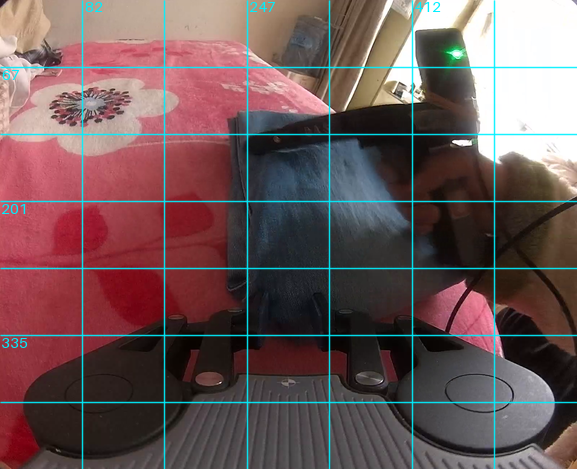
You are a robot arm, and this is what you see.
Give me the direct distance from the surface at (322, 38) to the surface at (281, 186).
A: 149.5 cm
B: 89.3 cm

A

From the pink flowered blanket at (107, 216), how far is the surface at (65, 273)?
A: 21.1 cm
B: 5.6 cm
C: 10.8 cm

B

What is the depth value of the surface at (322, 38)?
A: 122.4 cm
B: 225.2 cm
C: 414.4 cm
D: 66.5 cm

A

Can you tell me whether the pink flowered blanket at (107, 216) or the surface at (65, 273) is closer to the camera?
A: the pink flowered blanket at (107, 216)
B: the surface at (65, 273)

B

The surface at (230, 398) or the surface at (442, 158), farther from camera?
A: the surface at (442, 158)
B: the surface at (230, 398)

A

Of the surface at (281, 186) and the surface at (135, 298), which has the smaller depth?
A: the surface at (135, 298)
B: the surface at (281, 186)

A

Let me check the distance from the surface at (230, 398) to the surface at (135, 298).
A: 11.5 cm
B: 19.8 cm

A

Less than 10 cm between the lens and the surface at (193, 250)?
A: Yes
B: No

B

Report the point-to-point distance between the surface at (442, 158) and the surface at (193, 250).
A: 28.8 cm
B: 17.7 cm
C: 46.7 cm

B

